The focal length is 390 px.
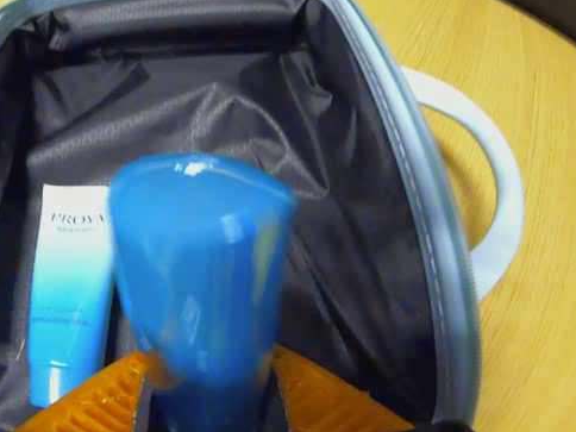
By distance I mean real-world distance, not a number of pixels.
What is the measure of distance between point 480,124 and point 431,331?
12.4cm

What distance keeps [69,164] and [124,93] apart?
65 millimetres

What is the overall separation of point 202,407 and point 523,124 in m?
0.33

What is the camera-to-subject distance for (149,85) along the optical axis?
218 mm

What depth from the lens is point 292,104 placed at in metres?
0.22

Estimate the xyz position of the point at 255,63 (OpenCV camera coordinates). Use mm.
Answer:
(-18, -113, 234)

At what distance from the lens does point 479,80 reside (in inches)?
11.61

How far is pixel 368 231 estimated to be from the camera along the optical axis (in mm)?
170

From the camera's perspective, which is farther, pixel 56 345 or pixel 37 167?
pixel 37 167

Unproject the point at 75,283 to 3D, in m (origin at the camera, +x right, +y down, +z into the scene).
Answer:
(-0.092, 0.036, 0.149)

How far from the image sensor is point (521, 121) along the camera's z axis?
280 mm

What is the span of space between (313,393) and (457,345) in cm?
5.1

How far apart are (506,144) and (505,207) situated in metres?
0.04

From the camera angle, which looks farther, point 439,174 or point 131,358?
point 439,174

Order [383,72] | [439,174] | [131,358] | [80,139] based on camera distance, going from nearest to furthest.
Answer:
[131,358]
[439,174]
[383,72]
[80,139]

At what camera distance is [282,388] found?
10.8cm

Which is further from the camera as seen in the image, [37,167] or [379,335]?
[37,167]

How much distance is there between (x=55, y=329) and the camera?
136mm

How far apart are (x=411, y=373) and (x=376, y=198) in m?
0.08

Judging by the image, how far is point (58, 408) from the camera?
0.271 feet

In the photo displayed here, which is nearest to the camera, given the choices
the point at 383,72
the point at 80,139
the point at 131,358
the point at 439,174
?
the point at 131,358

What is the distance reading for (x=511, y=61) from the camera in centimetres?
31.9

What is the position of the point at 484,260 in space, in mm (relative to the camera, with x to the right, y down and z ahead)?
(90, 23, 157)
